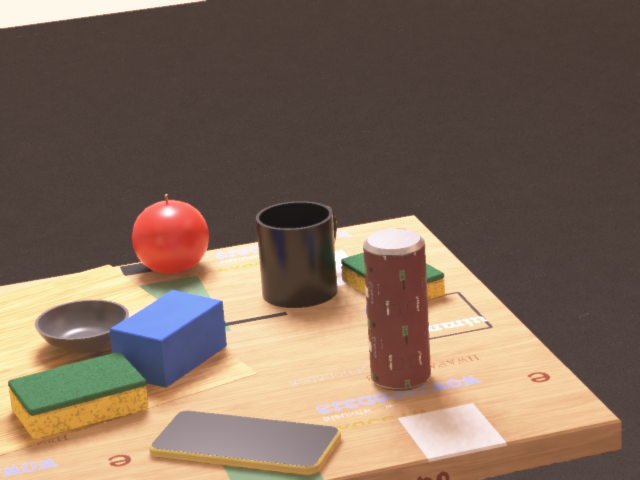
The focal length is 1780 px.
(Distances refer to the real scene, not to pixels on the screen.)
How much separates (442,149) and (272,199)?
526 mm

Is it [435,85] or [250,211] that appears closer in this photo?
[250,211]

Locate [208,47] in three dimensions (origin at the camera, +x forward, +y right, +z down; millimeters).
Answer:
(5670, -356, -615)

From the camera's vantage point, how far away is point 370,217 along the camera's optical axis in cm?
421.4

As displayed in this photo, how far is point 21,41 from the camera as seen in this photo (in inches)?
231.56

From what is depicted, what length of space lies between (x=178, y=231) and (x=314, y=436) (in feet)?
1.26

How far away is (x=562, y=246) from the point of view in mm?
3976

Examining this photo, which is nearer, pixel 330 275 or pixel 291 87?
pixel 330 275

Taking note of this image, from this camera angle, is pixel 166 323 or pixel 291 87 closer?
pixel 166 323

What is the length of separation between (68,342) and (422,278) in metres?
0.34

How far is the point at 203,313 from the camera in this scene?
160.7 centimetres

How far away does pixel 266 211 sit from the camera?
1.74 metres

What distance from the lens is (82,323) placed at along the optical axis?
1.70m

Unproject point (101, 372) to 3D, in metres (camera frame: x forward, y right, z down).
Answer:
(1.548, -0.190, 0.116)

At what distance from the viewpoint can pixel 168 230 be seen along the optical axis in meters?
1.78

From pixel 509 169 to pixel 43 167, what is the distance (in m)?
1.23

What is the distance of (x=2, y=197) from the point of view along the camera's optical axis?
14.776 feet
